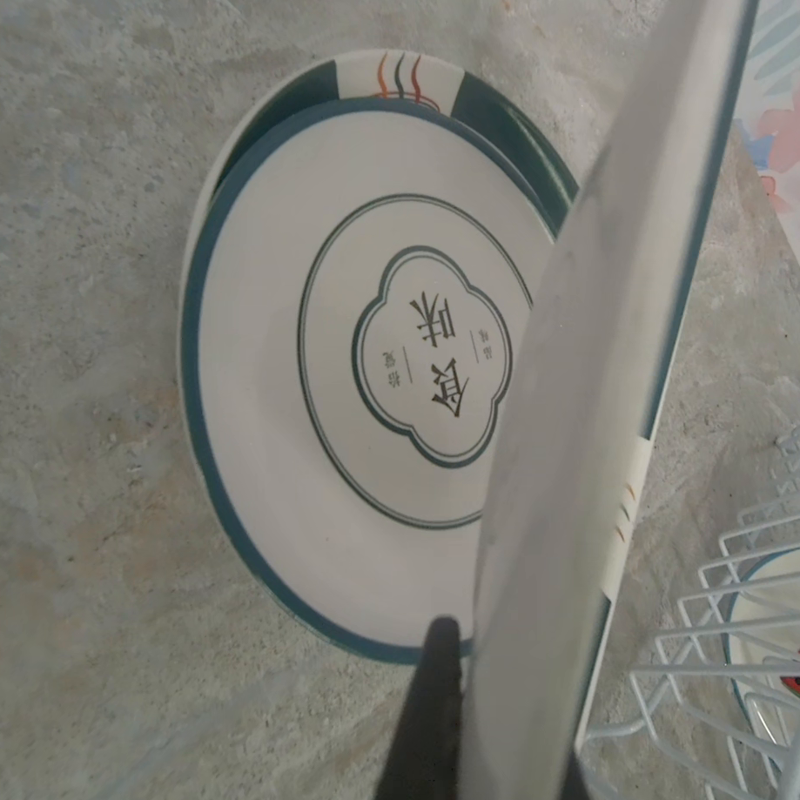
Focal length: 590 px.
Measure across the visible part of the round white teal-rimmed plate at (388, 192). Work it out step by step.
True span ≈ 18.2 cm
Edge pixels: (288, 608), (419, 55)
Span in the image = √((419 - 288)² + (608 - 55)²) = 568 px
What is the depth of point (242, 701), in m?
0.173
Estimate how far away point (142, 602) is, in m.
0.161
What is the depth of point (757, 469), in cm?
40.7
